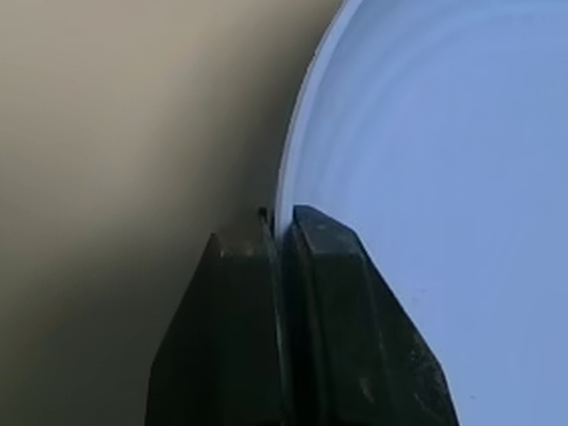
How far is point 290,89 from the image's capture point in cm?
20.6

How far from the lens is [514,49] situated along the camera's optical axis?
18.0 centimetres

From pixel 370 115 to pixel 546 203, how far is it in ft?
0.157

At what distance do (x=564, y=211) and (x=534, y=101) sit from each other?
0.026 metres

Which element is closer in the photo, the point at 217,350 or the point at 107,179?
the point at 217,350

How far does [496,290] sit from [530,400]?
2.3cm

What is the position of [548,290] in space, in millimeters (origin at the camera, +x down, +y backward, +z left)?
(16, -174, -56)

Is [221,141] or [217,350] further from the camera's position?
[221,141]

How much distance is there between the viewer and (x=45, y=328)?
0.164 m

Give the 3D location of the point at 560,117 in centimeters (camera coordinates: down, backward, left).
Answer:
(-2.2, -18.4, -6.3)

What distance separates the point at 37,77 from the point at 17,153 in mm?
20

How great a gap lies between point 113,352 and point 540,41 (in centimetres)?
11.9

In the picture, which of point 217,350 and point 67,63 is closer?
point 217,350

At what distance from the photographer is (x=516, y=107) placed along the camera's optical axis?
0.587ft

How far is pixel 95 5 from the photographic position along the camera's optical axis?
0.193m

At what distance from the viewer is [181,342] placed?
0.091 metres

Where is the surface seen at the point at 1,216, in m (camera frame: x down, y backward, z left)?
(0.001, -0.168, 0.062)

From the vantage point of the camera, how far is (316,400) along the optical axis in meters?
0.085

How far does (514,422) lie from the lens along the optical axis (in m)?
0.164

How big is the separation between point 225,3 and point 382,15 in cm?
6.3

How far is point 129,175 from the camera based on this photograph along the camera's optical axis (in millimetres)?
182
